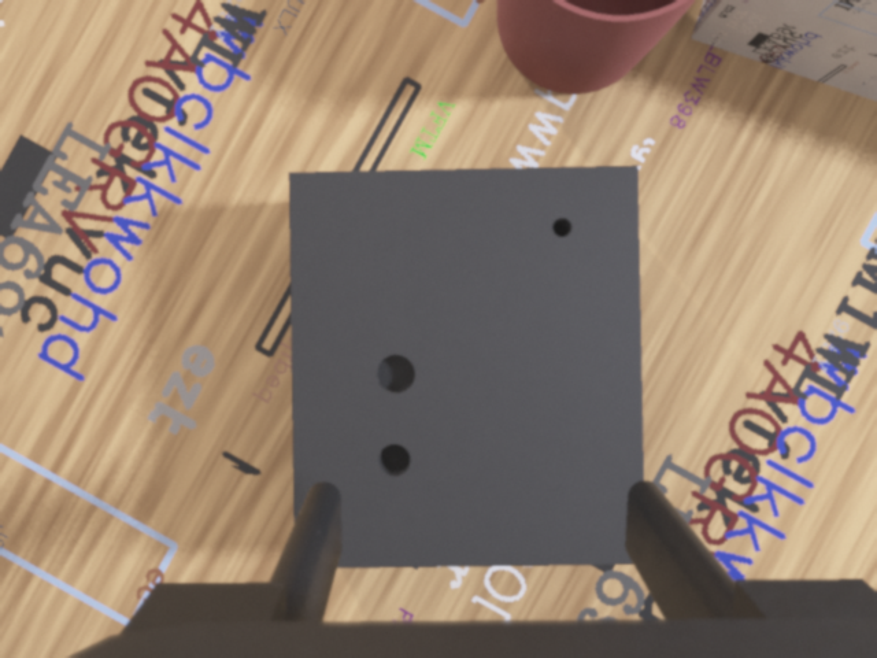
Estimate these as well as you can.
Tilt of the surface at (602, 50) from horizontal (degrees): 87
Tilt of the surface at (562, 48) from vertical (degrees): 3
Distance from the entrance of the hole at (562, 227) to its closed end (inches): 0.3
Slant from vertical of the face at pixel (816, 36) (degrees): 0
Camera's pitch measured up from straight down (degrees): 1
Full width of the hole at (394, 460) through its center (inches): 0.4
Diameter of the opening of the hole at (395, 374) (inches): 0.4
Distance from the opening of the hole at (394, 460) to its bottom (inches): 0.3
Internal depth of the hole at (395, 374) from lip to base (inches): 0.2
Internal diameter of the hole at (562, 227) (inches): 0.2
